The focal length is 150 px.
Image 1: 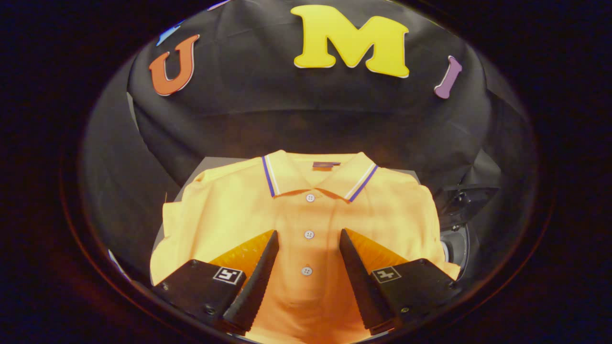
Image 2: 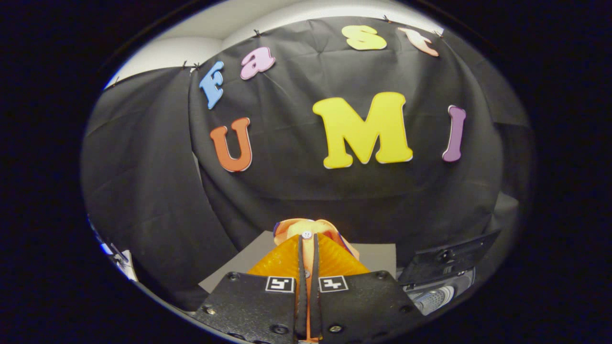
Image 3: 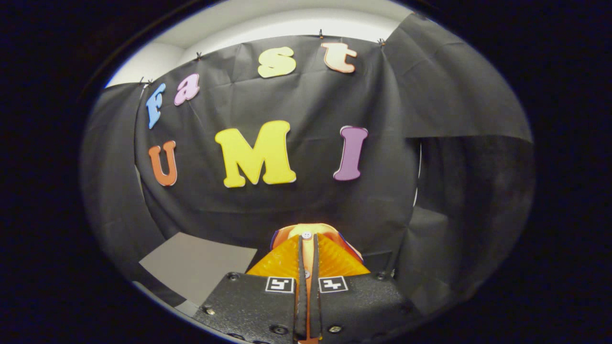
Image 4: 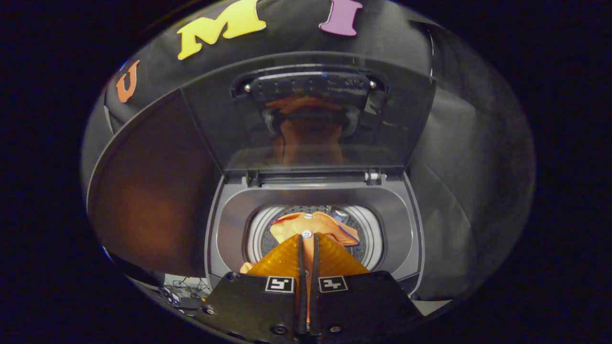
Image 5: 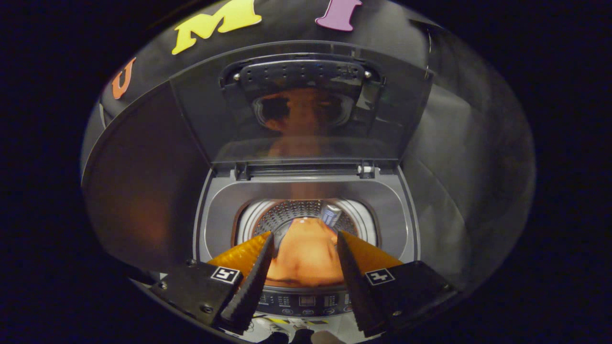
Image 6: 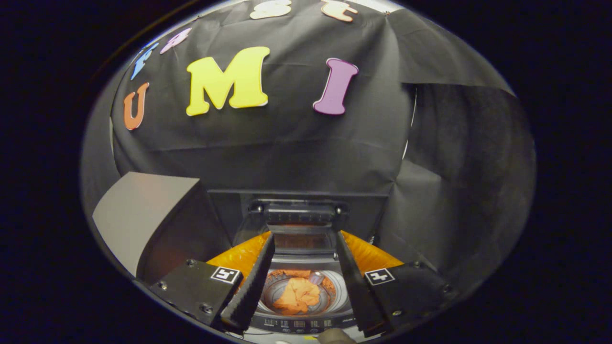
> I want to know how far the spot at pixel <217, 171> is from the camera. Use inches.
The camera is 24.0 inches from the spot at pixel <217, 171>.
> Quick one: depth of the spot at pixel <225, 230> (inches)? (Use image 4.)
The depth is 9.3 inches.
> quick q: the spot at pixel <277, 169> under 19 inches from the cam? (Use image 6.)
nope
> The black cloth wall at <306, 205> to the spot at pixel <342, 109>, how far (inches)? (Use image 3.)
~21.3 inches
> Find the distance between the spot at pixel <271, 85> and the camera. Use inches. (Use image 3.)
It's 22.3 inches away.
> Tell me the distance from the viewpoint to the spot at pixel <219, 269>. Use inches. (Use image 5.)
Around 2.4 inches.
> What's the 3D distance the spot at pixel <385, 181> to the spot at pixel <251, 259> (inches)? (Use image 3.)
roughly 26.7 inches
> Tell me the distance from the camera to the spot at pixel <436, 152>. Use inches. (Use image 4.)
The camera is 17.7 inches from the spot at pixel <436, 152>.
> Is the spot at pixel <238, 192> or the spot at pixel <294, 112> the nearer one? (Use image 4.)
Pretty sure it's the spot at pixel <294, 112>.
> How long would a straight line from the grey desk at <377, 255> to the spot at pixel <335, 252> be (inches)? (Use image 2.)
Best guess: 9.6 inches.
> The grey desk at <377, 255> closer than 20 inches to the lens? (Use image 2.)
yep
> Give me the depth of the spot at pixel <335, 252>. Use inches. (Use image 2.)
4.0 inches.
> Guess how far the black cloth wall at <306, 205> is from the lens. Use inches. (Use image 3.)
Depth: 28.8 inches.
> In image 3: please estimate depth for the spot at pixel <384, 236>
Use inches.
The spot at pixel <384, 236> sits about 28.9 inches away.
